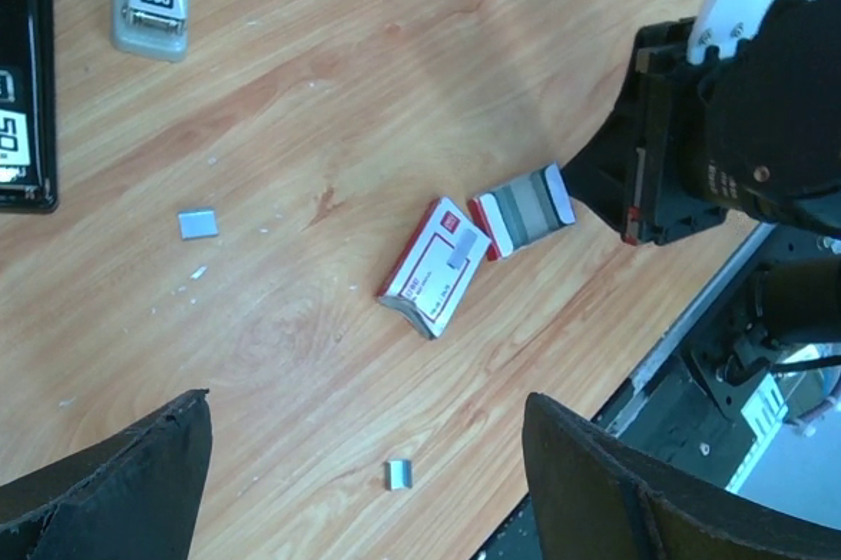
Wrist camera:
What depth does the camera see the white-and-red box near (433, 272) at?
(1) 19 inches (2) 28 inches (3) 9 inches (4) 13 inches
(4) 13 inches
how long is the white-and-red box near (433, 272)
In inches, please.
3 inches
